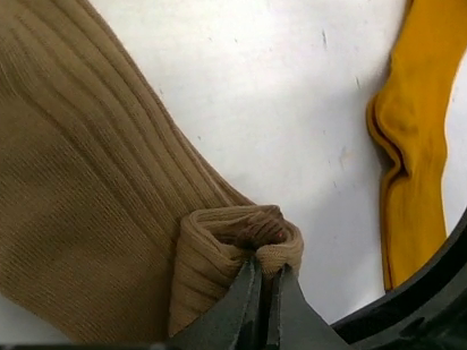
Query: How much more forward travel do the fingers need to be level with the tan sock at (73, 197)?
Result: Approximately 0.6 centimeters
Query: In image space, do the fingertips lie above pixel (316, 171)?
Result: No
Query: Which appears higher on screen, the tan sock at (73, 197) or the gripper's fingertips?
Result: The tan sock at (73, 197)
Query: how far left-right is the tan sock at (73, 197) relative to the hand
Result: Left: 5.8 centimeters
